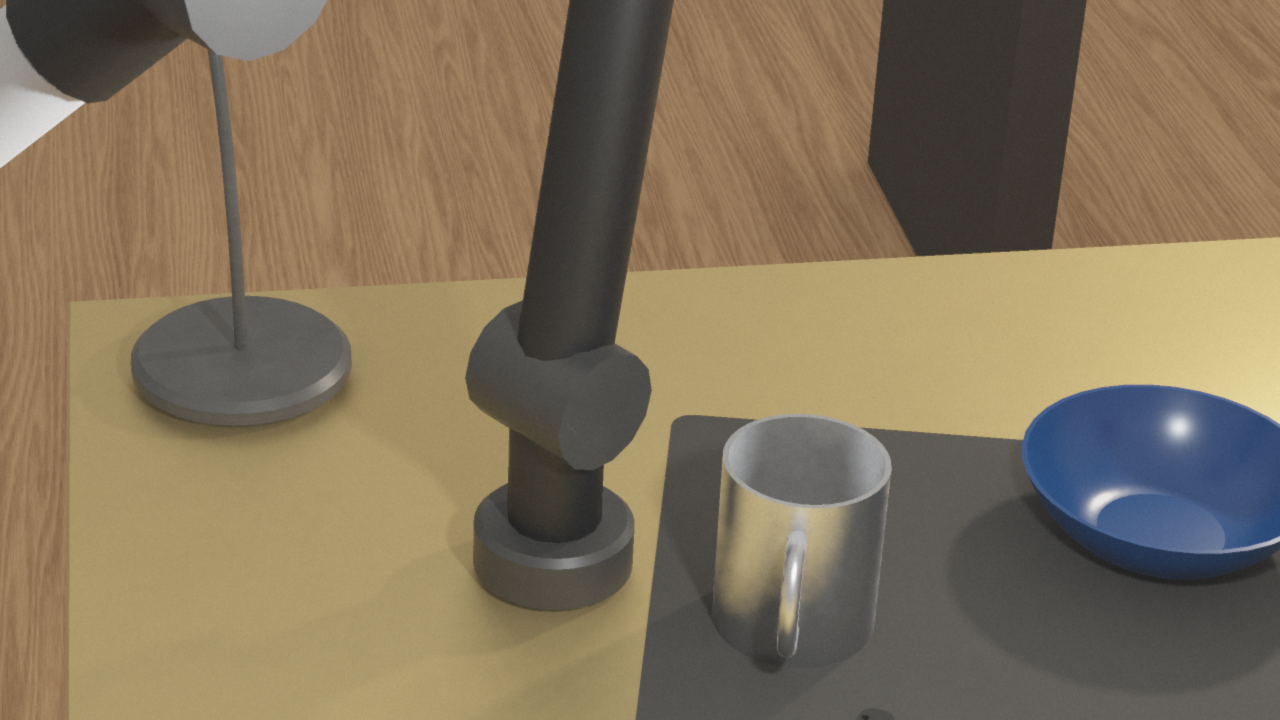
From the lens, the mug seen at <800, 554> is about 1.35m away.
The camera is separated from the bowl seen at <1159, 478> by 1.57m.
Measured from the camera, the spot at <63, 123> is 3.45m away.
